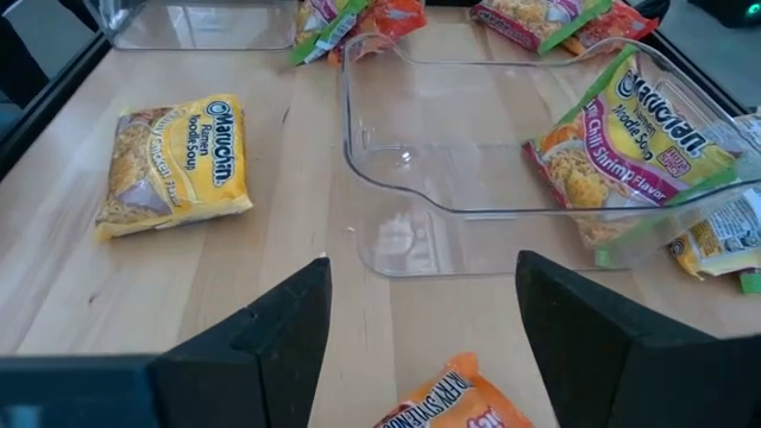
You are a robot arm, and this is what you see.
Which of the yellow packet at x=178, y=158 or the orange-red noodle packet at x=458, y=402 is the shorter distance from the camera? Tell me briefly. The orange-red noodle packet sits closer.
Looking at the picture, what's the actual width of the yellow packet at x=178, y=158? Tell me briefly. Just about 100 mm.
